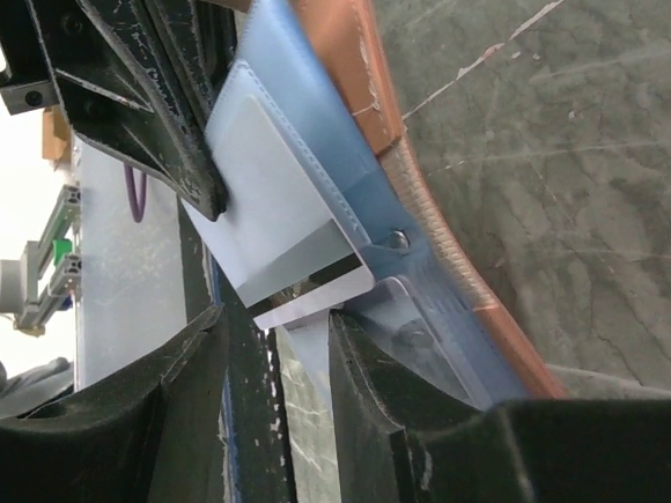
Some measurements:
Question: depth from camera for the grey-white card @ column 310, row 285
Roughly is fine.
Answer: approx. 14cm

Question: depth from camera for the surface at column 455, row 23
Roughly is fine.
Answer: approx. 23cm

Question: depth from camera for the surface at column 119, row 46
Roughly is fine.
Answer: approx. 14cm

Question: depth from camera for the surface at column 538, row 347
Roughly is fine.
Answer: approx. 19cm

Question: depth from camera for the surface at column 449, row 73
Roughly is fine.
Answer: approx. 23cm

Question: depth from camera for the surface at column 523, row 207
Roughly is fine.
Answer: approx. 20cm

